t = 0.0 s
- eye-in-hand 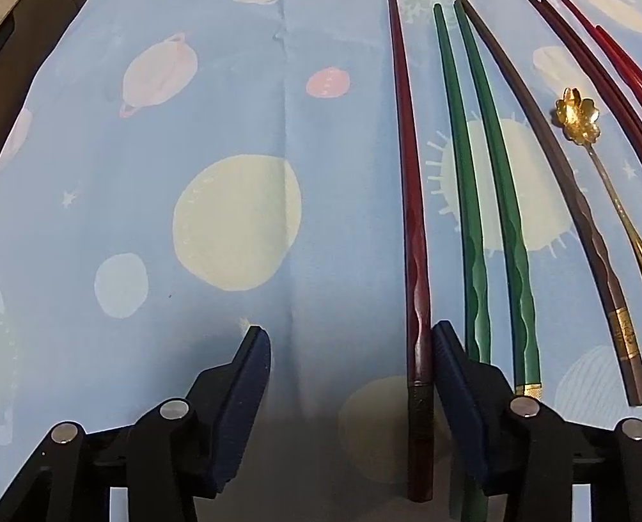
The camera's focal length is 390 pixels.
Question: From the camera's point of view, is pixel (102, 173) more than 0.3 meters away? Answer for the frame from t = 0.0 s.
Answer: No.

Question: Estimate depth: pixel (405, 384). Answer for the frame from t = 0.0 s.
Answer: About 0.119 meters.

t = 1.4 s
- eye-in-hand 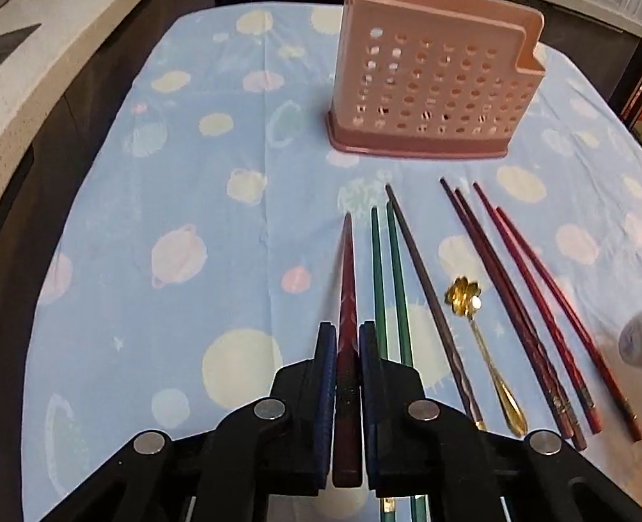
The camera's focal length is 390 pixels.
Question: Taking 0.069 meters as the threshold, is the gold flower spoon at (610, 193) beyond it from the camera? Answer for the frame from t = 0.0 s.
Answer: Yes.

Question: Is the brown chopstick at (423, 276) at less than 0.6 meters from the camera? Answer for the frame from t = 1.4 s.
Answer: Yes.

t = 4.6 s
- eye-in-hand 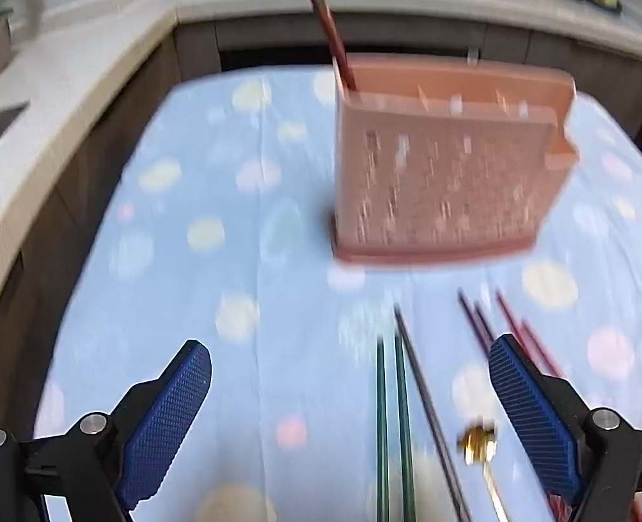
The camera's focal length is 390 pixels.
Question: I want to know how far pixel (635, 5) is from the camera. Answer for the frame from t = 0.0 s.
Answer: About 0.187 meters.

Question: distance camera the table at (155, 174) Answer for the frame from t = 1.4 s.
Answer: About 0.310 meters.

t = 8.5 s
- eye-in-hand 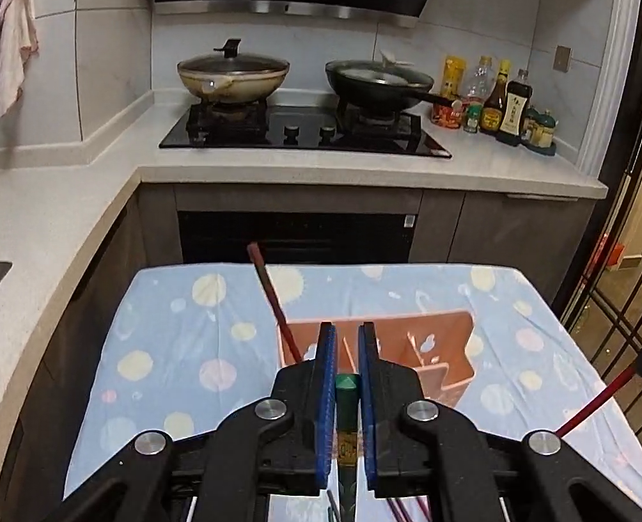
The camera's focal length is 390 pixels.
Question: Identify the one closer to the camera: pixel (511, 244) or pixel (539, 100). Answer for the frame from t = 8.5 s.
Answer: Pixel (511, 244).

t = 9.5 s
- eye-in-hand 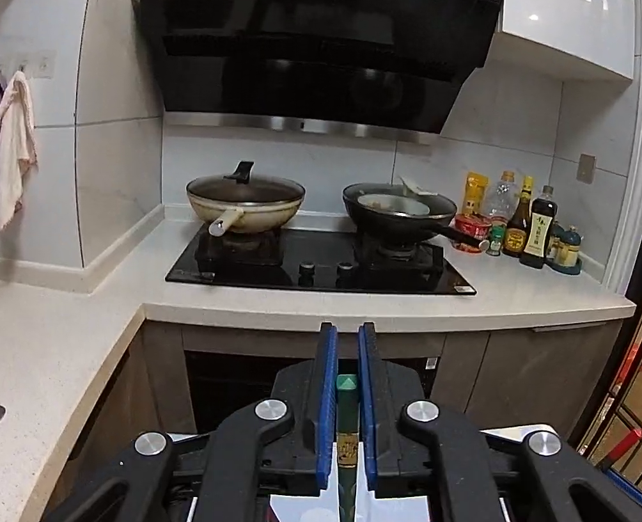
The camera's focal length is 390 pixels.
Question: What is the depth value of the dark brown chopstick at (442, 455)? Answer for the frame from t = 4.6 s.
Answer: About 0.219 meters.

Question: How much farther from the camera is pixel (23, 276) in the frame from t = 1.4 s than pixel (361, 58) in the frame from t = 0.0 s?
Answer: 0.145 meters.

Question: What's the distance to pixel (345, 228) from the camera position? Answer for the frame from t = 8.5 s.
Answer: About 0.965 meters.

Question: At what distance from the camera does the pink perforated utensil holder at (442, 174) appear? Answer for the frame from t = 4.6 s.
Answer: About 0.236 meters.

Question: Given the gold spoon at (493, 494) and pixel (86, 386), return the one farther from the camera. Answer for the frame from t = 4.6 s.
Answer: Pixel (86, 386).

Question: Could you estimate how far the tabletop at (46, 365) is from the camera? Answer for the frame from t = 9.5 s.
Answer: About 0.518 meters.

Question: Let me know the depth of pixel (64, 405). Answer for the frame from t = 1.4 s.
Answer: About 0.204 meters.

